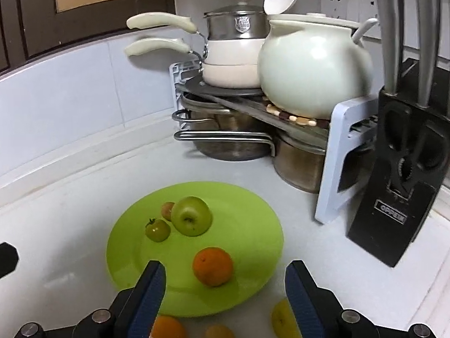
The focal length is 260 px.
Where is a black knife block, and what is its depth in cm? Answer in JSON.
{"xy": [400, 191], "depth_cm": 23.9}
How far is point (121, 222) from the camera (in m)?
0.34
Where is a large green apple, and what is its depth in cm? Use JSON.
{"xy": [190, 216], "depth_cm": 31.1}
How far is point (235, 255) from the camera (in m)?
0.30
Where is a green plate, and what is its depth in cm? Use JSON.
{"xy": [246, 228], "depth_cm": 33.7}
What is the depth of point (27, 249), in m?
0.32
